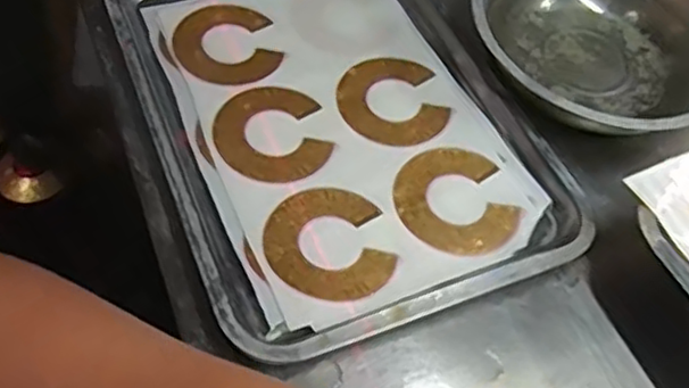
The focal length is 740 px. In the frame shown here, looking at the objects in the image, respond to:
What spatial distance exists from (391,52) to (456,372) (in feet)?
0.82

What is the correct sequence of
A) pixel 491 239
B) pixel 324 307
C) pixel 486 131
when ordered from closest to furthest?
pixel 324 307 → pixel 491 239 → pixel 486 131

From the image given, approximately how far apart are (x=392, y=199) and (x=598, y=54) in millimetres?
228

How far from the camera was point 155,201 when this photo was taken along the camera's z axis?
1.547ft

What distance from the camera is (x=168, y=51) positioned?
550mm

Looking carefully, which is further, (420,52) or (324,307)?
(420,52)

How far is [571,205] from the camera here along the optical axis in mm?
497

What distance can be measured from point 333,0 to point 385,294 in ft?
0.88

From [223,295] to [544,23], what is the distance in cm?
35.9

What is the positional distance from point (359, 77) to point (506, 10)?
0.14 metres

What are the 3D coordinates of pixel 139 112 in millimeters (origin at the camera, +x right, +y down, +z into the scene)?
(-142, -57, 509)

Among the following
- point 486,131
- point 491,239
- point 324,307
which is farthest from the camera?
point 486,131

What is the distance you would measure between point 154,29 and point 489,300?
0.32m

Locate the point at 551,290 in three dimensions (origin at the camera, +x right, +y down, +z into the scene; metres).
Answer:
(0.132, 0.061, 0.482)

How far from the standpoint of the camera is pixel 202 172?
49.2 cm

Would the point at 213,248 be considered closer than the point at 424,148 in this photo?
Yes

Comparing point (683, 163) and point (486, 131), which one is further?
point (486, 131)

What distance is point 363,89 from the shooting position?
0.56 m

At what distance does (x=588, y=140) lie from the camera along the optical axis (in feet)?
1.85

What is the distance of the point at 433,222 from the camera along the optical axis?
0.50 metres

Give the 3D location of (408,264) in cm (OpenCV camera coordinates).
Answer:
(4.1, 4.4, 47.6)

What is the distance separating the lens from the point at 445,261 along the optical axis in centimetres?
47.9

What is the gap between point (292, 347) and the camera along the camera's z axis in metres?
0.42
